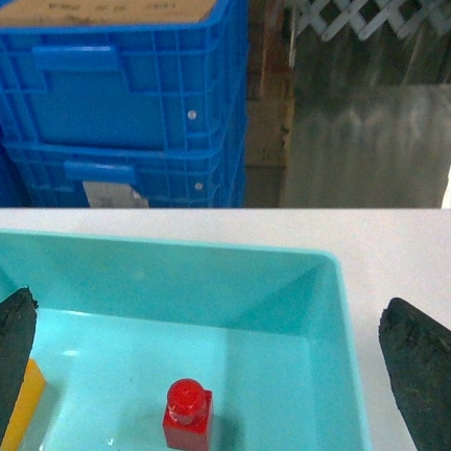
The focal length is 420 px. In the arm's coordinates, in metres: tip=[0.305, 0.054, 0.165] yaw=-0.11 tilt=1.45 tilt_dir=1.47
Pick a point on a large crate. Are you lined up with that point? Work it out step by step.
Large crate: pixel (140, 86)
Going straight down, the gripper lands: below the image
Gap right in the image ~ -0.059 m
Gap up in the image ~ 0.413 m
Image right, in the arm's axes = (cos(yaw), sin(yaw)) = (cos(-0.11), sin(-0.11)) = (0.994, -0.110)
Image up, in the arm's axes = (-sin(yaw), cos(yaw)) = (0.110, 0.994)
Move = gap right * image right + gap up * image up = -0.059 * (0.994, -0.110) + 0.413 * (0.110, 0.994) = (-0.013, 0.417) m
New position = tip + move = (0.305, 0.054) + (-0.013, 0.417) = (0.292, 0.471) m
Length of the move = sqrt((-0.013)**2 + 0.417**2) = 0.417 m
Lined up (within 0.02 m)? 0.417 >= 0.02, so no
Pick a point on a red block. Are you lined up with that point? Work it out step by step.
Red block: pixel (187, 420)
Going straight down, the gripper lands: below the image
Gap right in the image ~ -0.020 m
Gap up in the image ~ 0.069 m
Image right, in the arm's axes = (cos(yaw), sin(yaw)) = (cos(-0.11), sin(-0.11)) = (0.994, -0.110)
Image up, in the arm's axes = (-sin(yaw), cos(yaw)) = (0.110, 0.994)
Move = gap right * image right + gap up * image up = -0.020 * (0.994, -0.110) + 0.069 * (0.110, 0.994) = (-0.012, 0.071) m
New position = tip + move = (0.305, 0.054) + (-0.012, 0.071) = (0.293, 0.125) m
Length of the move = sqrt((-0.012)**2 + 0.071**2) = 0.072 m
Lined up (within 0.02 m)? 0.072 >= 0.02, so no
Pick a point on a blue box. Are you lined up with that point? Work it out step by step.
Blue box: pixel (140, 314)
Going straight down, the gripper lands: below the image
Gap right in the image ~ -0.064 m
Gap up in the image ~ 0.188 m
Image right, in the arm's axes = (cos(yaw), sin(yaw)) = (cos(-0.11), sin(-0.11)) = (0.994, -0.110)
Image up, in the arm's axes = (-sin(yaw), cos(yaw)) = (0.110, 0.994)
Move = gap right * image right + gap up * image up = -0.064 * (0.994, -0.110) + 0.188 * (0.110, 0.994) = (-0.043, 0.194) m
New position = tip + move = (0.305, 0.054) + (-0.043, 0.194) = (0.262, 0.248) m
Length of the move = sqrt((-0.043)**2 + 0.194**2) = 0.199 m
Lined up (within 0.02 m)? 0.199 >= 0.02, so no
